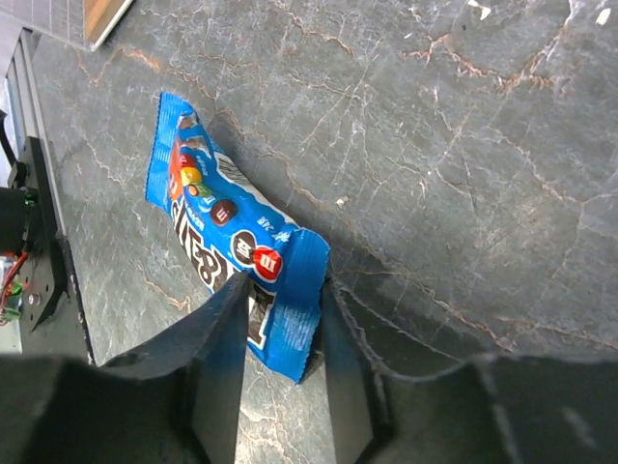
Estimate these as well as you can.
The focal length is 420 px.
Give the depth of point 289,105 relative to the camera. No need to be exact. 18 cm
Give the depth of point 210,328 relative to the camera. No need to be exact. 9 cm
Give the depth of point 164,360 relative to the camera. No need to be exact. 7 cm
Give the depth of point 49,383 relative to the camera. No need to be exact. 3 cm
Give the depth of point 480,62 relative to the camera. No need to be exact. 13 cm
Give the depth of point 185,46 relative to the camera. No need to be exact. 24 cm
